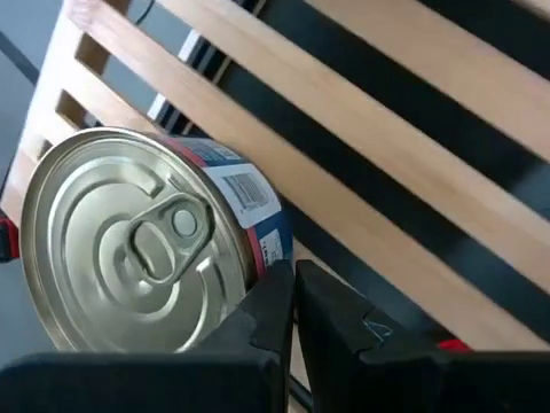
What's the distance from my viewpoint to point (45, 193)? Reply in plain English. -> Seen from the camera, point (45, 193) lies at a depth of 12.5 centimeters.
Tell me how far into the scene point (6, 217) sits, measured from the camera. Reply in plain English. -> From the viewpoint of this photo, point (6, 217) is 134.6 centimeters away.
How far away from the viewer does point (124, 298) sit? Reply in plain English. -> From the viewpoint of this photo, point (124, 298) is 12.2 centimeters away.
